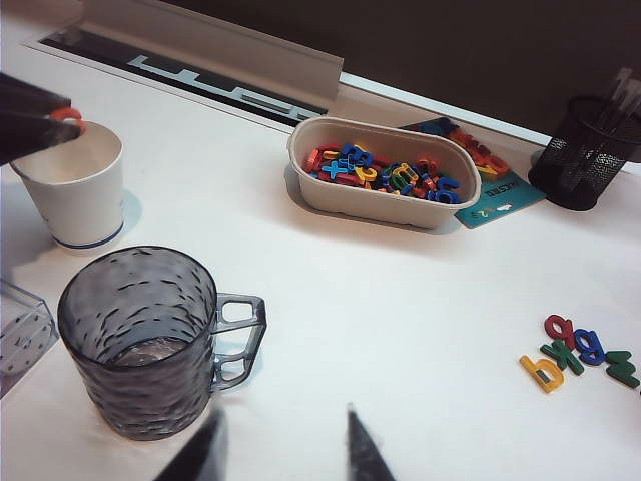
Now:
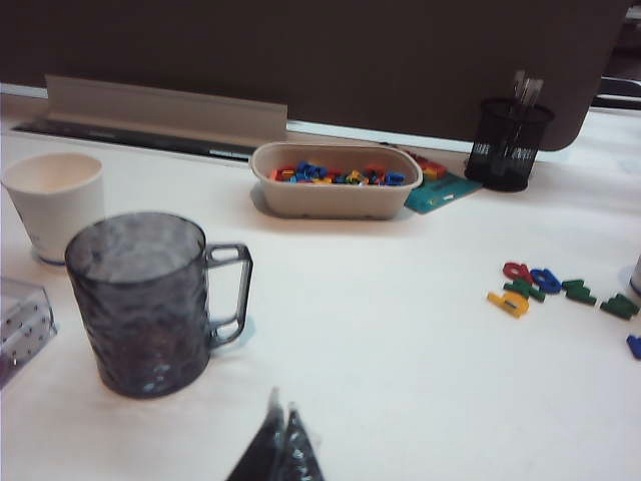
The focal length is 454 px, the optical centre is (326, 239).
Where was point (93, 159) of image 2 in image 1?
[114, 137]
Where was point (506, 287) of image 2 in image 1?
[543, 349]
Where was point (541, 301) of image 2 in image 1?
[578, 374]
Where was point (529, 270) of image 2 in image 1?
[573, 328]
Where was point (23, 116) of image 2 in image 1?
[54, 23]
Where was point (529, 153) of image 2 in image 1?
[610, 169]
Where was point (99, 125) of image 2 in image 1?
[135, 47]
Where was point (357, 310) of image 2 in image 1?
[375, 354]
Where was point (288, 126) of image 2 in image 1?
[341, 79]
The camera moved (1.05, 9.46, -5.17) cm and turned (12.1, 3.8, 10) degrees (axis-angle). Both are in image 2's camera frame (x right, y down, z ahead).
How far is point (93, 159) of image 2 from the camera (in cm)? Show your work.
Match in image 1: (114, 137)
Lens distortion: small
With the camera's turn undone = (114, 137) rotated by (-12.1, -3.8, -10) degrees = (73, 274)
Disparity in y = 274 - 159 = 115 px
Pixels from centre = 274 - 239 = 35 px
Depth = (focal length * move down - pixels from centre * move ahead) / disparity = (454 * 9.46 - 35 * (-5.17)) / 115 = (4294.84 - (-180.95)) / 115 = 4475.79 / 115 = 38.9 cm
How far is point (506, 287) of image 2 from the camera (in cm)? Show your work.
Match in image 1: (543, 349)
Lens distortion: small
With the camera's turn undone = (543, 349) rotated by (-12.1, -3.8, -10) degrees = (545, 412)
Disparity in y = 412 - 287 = 125 px
Pixels from centre = 412 - 239 = 173 px
Depth = (focal length * move down - pixels from centre * move ahead) / disparity = (454 * 9.46 - 173 * (-5.17)) / 125 = (4294.84 - (-894.41)) / 125 = 5189.25 / 125 = 41.5 cm
